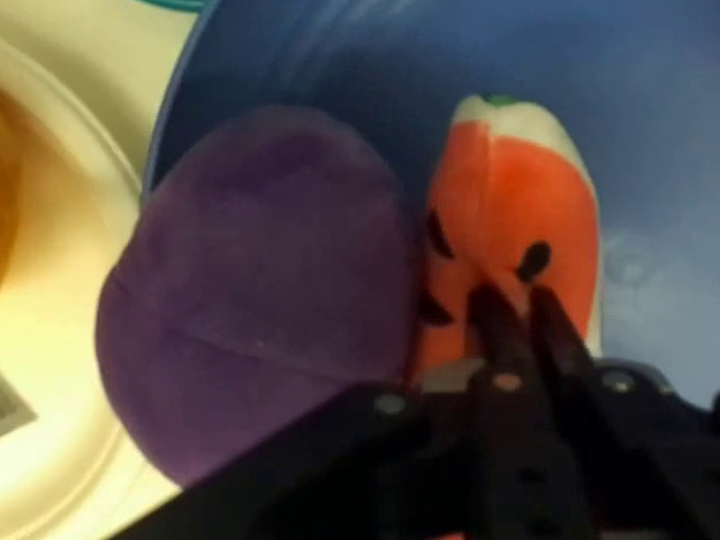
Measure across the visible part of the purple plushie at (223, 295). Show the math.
Real size ≈ 6.7 cm
Edge pixels: (98, 359), (404, 204)
Size in the image = √((404 − 98)² + (359 − 204)²) = 343 px
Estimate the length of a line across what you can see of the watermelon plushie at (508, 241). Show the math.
Real size ≈ 3.5 cm
Edge pixels: (425, 241), (599, 241)
Size in the image = 599 − 425 = 174 px
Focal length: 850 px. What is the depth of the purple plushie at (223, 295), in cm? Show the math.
Distance = focal length × real size / size in the image = 850 × 6.7 / 343 = 16.6 cm
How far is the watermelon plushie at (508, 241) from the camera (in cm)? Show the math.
Distance = focal length × real size / size in the image = 850 × 3.5 / 174 = 17.1 cm
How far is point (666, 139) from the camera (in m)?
0.226
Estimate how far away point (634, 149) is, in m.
0.226
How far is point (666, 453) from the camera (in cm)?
10.2
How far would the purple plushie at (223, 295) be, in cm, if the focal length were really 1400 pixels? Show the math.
Distance = focal length × real size / size in the image = 1400 × 6.7 / 343 = 27.3 cm
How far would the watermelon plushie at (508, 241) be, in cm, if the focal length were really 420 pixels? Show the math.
Distance = focal length × real size / size in the image = 420 × 3.5 / 174 = 8.4 cm
